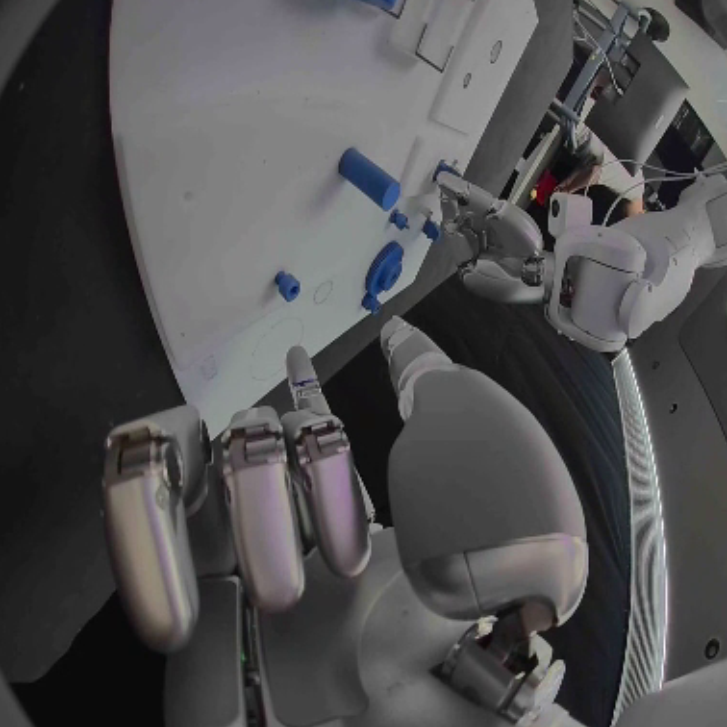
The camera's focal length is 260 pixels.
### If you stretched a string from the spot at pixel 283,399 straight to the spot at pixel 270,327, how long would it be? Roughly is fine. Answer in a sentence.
Measured in 3D, the distance from the spot at pixel 283,399 to the spot at pixel 270,327 is 12 cm.

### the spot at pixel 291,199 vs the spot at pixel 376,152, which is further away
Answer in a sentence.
Of the spot at pixel 291,199 and the spot at pixel 376,152, the camera is farther from the spot at pixel 376,152.

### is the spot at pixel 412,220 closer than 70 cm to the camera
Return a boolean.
true

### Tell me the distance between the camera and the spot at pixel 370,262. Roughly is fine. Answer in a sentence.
From where the picture was taken, the spot at pixel 370,262 is about 27 cm away.

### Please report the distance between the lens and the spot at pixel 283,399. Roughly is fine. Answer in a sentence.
The camera's distance to the spot at pixel 283,399 comes out to 30 cm.

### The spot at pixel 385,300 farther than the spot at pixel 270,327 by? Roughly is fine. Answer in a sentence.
The additional distance from the camera to the spot at pixel 385,300, beyond the spot at pixel 270,327, is 21 cm.

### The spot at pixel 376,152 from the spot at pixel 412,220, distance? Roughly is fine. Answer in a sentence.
distance from the spot at pixel 376,152 to the spot at pixel 412,220 is roughly 14 cm

